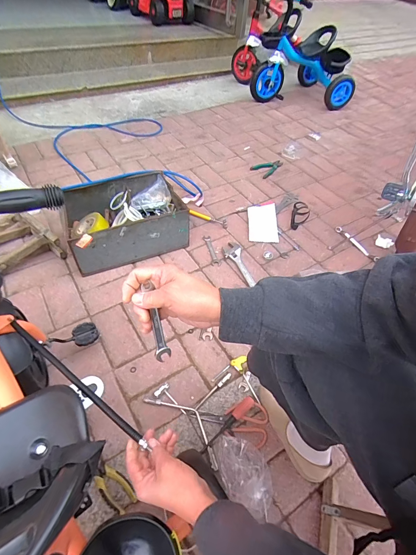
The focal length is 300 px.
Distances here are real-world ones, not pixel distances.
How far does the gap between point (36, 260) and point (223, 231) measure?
67.9 centimetres

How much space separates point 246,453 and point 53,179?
1.270 m

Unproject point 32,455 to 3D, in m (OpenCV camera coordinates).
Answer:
(-0.248, 0.252, 0.420)

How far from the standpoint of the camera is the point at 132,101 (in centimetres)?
178.0

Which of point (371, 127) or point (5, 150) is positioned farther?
point (371, 127)

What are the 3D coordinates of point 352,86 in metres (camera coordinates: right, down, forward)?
(0.900, -1.186, 1.848)

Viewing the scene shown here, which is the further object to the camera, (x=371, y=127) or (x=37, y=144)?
(x=371, y=127)

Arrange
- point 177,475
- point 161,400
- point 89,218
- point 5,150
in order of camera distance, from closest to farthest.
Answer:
1. point 177,475
2. point 161,400
3. point 89,218
4. point 5,150

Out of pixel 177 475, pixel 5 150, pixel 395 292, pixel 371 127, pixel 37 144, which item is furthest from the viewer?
pixel 371 127

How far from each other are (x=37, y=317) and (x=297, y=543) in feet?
2.774

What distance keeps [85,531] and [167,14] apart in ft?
9.032

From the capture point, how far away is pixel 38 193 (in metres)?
0.369

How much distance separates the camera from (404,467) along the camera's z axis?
1.179ft

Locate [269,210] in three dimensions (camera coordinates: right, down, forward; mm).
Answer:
(254, -279, 1232)

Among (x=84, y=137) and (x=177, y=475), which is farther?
(x=84, y=137)

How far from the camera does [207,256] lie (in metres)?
1.096

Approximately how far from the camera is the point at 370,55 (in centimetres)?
215.3

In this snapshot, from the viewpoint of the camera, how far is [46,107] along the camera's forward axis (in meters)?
1.659

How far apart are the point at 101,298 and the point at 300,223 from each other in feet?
2.683

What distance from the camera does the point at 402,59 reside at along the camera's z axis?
2054 millimetres

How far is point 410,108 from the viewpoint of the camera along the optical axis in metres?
1.837

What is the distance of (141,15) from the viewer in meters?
2.151

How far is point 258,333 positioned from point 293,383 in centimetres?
15.5
